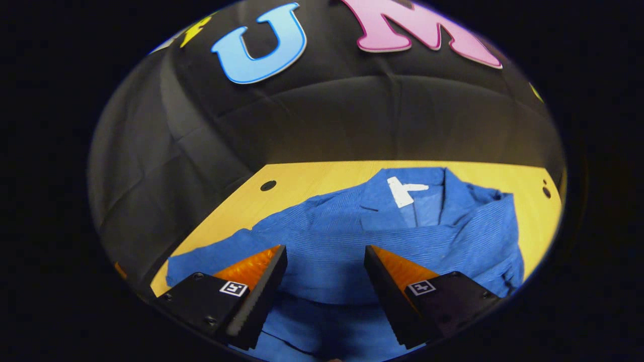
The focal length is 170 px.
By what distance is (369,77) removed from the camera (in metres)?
0.257

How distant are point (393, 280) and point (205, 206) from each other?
93.0cm

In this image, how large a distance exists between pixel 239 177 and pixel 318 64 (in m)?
0.593

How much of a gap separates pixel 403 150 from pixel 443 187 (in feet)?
0.506

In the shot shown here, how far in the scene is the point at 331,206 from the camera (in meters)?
0.307

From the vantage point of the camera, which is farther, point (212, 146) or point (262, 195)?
point (212, 146)

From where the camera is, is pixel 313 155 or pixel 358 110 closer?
pixel 358 110

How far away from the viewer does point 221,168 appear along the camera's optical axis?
0.593 meters

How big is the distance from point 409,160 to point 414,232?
258mm

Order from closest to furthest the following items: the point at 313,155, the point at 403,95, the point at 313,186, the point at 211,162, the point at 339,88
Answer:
the point at 403,95 < the point at 339,88 < the point at 313,186 < the point at 313,155 < the point at 211,162

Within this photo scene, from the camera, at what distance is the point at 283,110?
39.4cm

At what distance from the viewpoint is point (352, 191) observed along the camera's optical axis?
332 millimetres

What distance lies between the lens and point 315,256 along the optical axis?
8.20 inches

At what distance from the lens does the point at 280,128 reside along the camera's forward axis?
450 mm

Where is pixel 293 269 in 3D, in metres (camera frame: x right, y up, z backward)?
(-0.041, -0.133, -0.193)

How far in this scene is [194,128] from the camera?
1.457ft

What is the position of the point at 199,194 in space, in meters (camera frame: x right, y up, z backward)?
(-0.627, -0.054, -0.640)

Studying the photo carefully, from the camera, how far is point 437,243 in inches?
6.69

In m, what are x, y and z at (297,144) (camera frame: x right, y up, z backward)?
(-0.081, 0.144, -0.478)

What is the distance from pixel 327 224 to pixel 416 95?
0.348 metres

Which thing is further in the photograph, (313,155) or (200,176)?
(200,176)

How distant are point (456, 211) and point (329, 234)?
224mm

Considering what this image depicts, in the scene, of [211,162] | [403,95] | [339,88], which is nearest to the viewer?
[403,95]
